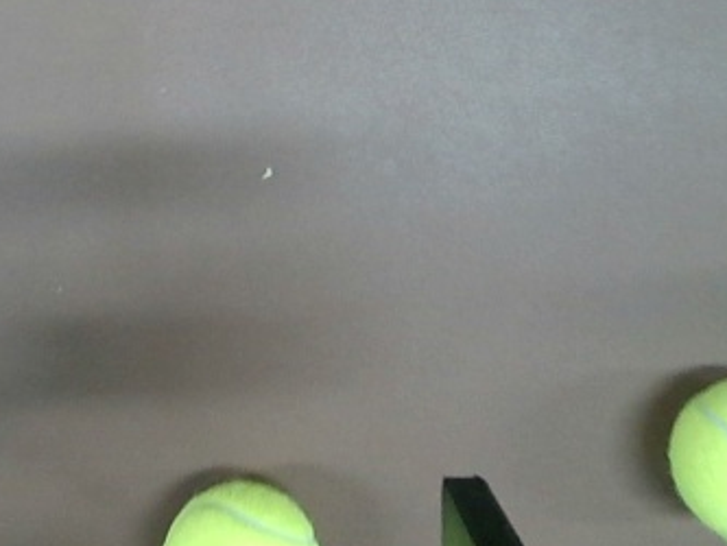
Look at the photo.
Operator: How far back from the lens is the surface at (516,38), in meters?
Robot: 0.364 meters.
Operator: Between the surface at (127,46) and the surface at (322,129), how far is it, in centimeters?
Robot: 9.3 centimeters.
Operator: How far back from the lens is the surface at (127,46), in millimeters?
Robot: 353 millimeters.
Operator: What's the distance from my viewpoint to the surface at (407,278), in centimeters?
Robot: 37.9 centimeters.
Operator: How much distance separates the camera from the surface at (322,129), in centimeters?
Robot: 36.5 centimeters.
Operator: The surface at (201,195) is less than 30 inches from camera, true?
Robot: Yes.
